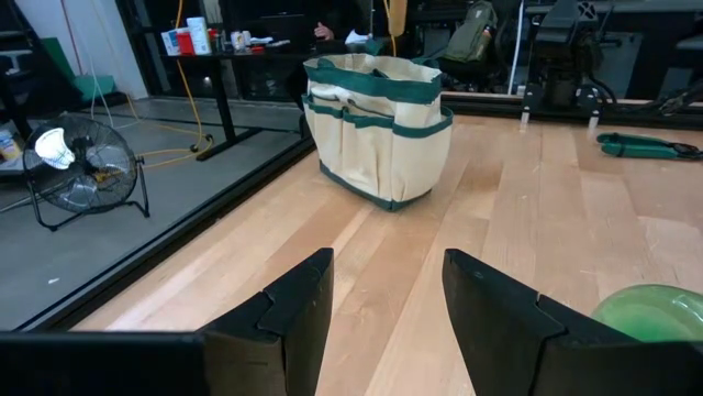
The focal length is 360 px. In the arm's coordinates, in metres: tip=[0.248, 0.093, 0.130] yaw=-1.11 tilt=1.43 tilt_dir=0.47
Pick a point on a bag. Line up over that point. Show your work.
Bag: at (379, 122)
Going straight down, the gripper lands: below the picture
Offset right in the picture ≈ 0.011 m
Offset up in the picture ≈ 0.265 m
Picture right, in the arm's axes = (cos(yaw), sin(yaw)) = (cos(-1.11), sin(-1.11)) = (0.445, -0.896)
Picture up, in the arm's axes = (-sin(yaw), cos(yaw)) = (0.896, 0.445)
Move = offset right * picture right + offset up * picture up = 0.011 * (0.445, -0.896) + 0.265 * (0.896, 0.445) = (0.242, 0.108) m
Target = tip + move = (0.248, 0.093) + (0.242, 0.108) = (0.490, 0.201) m
Length of the move = sqrt(0.242^2 + 0.108^2) = 0.265 m
Lined up already (within 0.02 m)? 0.265 >= 0.02, so no
